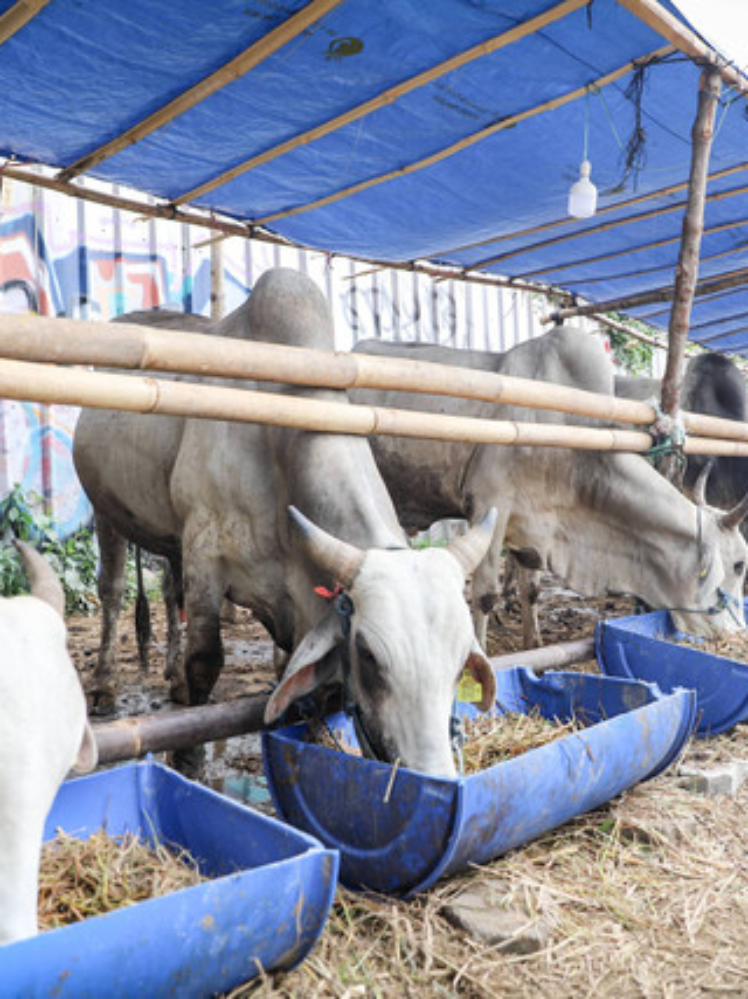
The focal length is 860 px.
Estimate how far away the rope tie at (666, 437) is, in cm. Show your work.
Endpoints: (665, 411), (667, 474)
True size ≈ 32.8 cm
Apparent size = sqrt((667 - 665)^2 + (474 - 411)^2) = 63 px
Depth = focal length * true size / apparent size = 860 * 32.8 / 63 = 447.7 cm
